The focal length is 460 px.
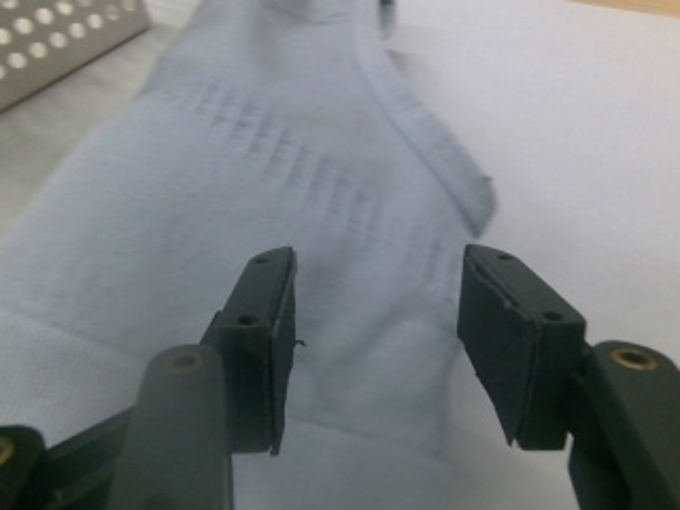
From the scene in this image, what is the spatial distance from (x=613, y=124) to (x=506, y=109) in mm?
49

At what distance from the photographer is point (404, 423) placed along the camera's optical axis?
12.8 cm

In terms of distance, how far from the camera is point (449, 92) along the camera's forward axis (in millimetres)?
251

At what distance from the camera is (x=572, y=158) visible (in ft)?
0.684

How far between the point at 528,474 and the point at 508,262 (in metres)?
0.076

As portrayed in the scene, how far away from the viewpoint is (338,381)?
0.450ft

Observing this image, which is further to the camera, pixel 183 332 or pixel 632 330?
pixel 632 330

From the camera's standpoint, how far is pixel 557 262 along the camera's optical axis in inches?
6.93

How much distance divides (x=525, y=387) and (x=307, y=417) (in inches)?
2.93

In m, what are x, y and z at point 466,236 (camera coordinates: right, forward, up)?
(0.046, 0.169, 0.007)

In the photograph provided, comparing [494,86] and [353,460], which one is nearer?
[353,460]

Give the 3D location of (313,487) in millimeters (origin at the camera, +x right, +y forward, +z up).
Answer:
(-7, 119, -60)

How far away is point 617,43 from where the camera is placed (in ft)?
0.849

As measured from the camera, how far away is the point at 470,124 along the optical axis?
232mm

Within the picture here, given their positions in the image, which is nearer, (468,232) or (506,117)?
(468,232)

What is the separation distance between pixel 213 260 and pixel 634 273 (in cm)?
15.0

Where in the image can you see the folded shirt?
(239, 179)

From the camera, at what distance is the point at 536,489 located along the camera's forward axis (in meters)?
0.130
